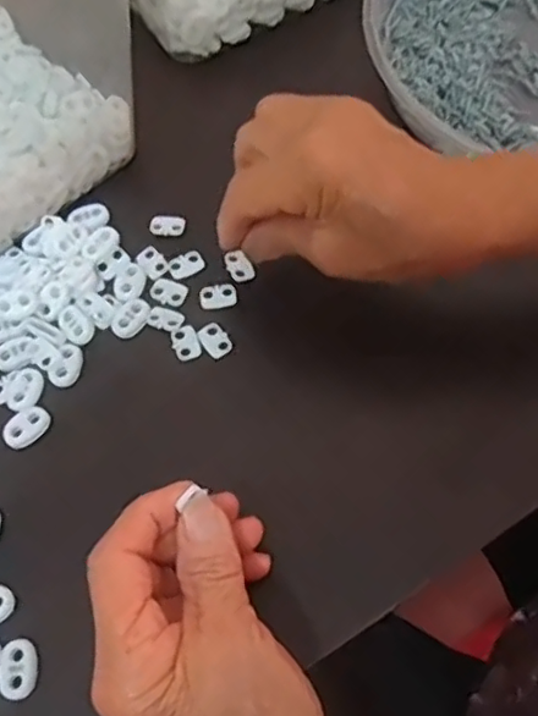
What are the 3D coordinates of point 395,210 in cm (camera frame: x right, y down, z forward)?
(5.0, -5.8, 27.6)

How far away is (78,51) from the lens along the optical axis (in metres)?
0.41

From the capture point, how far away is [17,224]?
372 mm

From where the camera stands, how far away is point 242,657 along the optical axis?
22.5cm

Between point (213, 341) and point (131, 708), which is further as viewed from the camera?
point (213, 341)

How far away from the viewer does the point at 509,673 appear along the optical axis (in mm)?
397

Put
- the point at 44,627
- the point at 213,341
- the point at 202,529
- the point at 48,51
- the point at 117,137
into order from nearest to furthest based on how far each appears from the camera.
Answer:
the point at 202,529 → the point at 44,627 → the point at 213,341 → the point at 117,137 → the point at 48,51

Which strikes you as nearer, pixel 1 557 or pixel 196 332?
pixel 1 557

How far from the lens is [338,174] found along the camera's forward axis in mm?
274

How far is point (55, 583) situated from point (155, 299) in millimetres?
147

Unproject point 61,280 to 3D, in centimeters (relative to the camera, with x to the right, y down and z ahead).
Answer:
(-10.6, -4.0, 35.5)

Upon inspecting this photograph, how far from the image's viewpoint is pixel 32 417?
32.9cm

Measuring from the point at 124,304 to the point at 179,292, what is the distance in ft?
0.10

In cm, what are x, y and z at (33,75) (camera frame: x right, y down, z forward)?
(-13.9, -16.6, 41.2)

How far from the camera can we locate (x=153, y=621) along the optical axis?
22.8cm

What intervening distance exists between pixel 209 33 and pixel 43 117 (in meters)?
0.11

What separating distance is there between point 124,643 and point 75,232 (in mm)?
226

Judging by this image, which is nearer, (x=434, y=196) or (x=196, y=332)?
(x=434, y=196)

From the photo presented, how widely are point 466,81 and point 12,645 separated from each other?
382 mm

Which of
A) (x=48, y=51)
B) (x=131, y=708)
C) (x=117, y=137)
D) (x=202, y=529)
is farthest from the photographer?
(x=48, y=51)

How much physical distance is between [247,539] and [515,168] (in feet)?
0.61

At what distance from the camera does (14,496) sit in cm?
31.3

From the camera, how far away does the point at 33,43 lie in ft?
1.41
